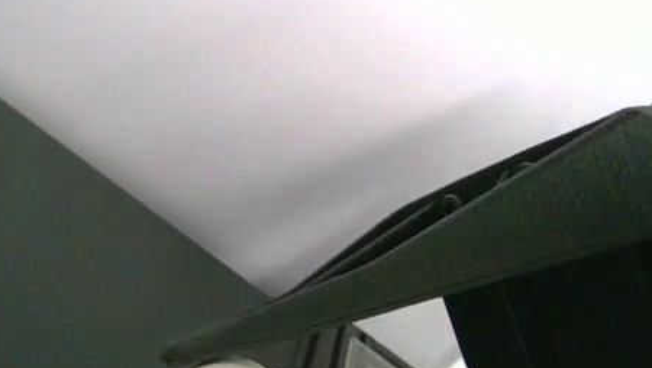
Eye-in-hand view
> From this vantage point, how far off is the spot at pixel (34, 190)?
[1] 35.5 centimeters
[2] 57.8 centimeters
2
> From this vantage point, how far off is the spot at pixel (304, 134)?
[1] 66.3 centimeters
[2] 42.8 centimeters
1
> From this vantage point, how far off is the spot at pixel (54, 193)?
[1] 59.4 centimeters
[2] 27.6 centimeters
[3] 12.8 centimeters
1
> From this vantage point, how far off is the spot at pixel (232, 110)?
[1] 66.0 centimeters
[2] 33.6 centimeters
1
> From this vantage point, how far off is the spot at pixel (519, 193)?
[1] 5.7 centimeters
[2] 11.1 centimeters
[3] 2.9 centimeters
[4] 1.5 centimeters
2
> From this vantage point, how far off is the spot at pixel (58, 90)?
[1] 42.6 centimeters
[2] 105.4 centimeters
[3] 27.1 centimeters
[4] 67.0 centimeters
4
